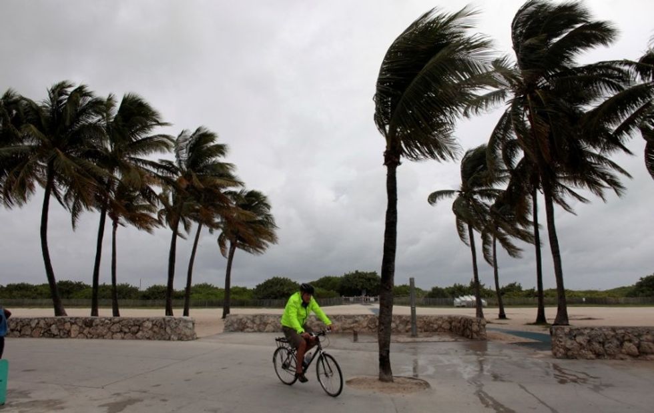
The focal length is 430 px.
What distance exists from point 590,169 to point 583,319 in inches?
432

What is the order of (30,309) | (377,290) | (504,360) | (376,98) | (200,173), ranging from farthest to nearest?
(377,290) → (30,309) → (200,173) → (504,360) → (376,98)

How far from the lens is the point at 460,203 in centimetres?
2020

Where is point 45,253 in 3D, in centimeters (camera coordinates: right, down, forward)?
(-970, 163, 1483)

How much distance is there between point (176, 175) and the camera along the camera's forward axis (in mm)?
20344

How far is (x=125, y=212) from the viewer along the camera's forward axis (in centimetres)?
1642

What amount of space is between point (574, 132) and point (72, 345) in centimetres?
1656

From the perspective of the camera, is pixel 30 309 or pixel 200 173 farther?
pixel 30 309

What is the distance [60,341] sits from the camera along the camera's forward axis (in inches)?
477

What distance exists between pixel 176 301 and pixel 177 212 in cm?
3397

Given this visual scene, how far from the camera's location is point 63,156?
13.8 metres

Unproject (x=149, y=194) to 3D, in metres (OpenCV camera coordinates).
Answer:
(-7.81, -0.53, 18.97)

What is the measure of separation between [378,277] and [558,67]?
188ft

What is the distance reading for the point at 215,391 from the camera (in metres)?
6.05

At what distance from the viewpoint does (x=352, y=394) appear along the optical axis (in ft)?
19.6

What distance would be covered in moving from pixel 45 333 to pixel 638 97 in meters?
18.5

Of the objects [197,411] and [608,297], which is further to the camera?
[608,297]

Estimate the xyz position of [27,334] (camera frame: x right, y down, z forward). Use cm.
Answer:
(-925, 396, 1329)

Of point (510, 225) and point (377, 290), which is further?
point (377, 290)

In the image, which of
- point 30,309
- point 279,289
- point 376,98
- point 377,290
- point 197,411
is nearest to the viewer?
point 197,411

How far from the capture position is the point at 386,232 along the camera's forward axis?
7258 millimetres

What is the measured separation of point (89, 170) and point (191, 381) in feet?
38.9

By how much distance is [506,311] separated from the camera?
35.2m
